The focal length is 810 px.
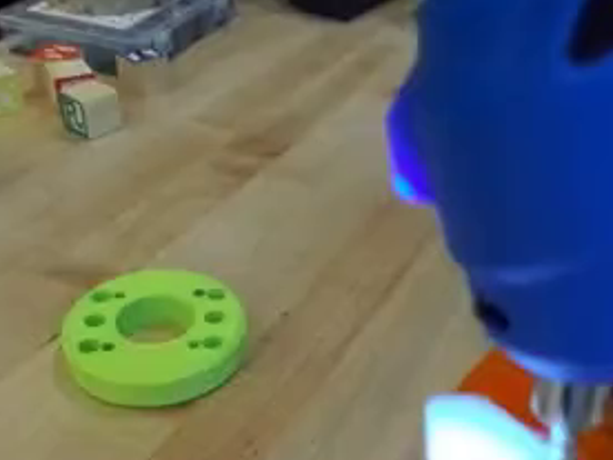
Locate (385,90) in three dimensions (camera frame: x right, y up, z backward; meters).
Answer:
(0.068, 0.118, -0.695)

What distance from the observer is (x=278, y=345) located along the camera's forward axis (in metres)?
0.42

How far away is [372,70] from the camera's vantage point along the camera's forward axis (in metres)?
0.73

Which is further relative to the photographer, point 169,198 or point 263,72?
point 263,72

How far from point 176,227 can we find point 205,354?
142mm

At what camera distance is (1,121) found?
62.9cm

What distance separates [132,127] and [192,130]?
4.3 centimetres

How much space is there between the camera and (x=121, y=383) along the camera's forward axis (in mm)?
374

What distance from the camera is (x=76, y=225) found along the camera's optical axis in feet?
1.69

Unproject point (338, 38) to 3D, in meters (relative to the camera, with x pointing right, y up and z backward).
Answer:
(0.033, 0.181, -0.792)

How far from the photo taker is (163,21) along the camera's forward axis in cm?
72.4

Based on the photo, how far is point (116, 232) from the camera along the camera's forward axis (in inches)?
20.04

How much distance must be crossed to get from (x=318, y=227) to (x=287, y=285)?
0.06 metres

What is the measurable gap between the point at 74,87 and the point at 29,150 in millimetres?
54

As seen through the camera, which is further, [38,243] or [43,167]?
[43,167]

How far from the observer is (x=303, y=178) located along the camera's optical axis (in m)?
0.57

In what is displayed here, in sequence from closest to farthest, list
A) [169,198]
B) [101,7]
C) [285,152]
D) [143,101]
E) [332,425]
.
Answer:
[332,425]
[169,198]
[285,152]
[143,101]
[101,7]

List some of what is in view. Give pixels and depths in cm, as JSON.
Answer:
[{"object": "lime-green disc", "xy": [152, 336], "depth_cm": 42.1}]
